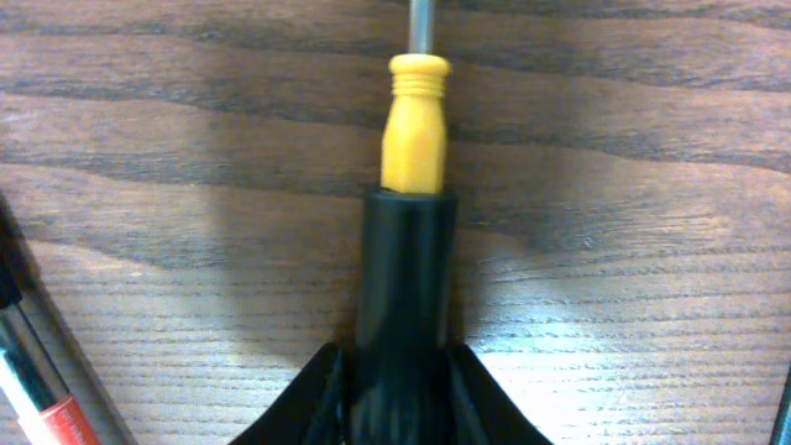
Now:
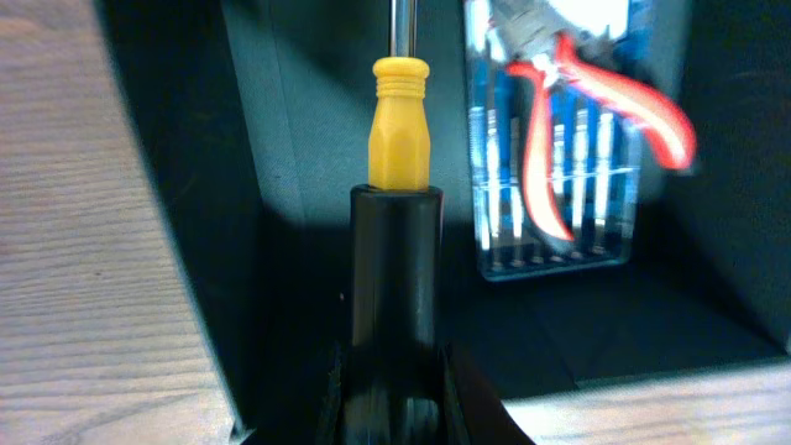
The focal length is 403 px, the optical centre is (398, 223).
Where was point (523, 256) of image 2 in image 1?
out of view
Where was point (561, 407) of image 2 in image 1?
out of view
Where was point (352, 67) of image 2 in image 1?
out of view
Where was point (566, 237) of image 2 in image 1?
out of view
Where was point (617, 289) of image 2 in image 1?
out of view
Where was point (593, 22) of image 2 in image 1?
out of view
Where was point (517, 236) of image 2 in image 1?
out of view
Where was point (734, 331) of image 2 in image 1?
out of view
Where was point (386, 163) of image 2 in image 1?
moved
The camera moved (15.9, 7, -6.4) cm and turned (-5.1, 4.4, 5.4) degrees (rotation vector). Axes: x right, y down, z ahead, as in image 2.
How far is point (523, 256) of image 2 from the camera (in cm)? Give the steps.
Same point in image 1: out of view, so can't triangulate
Depth by eye ≈ 19.1 cm
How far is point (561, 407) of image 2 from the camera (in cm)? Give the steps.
Same point in image 1: out of view, so can't triangulate
Depth by eye ≈ 24.6 cm
